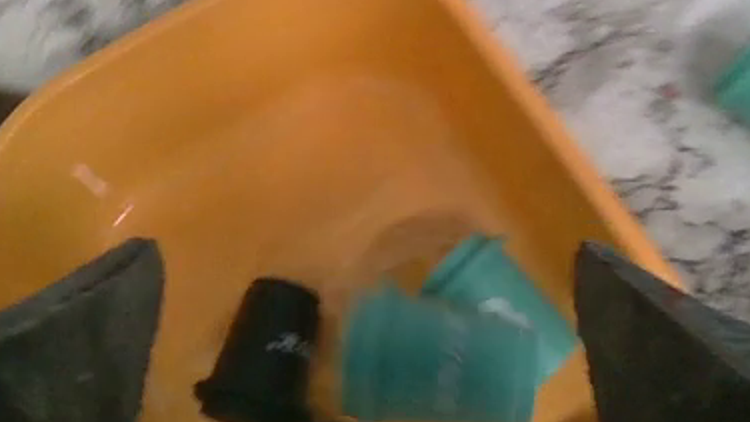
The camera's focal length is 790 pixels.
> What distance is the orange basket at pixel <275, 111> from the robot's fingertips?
14.4 centimeters
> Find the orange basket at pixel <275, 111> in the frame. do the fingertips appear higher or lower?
lower
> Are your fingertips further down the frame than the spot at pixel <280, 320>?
no
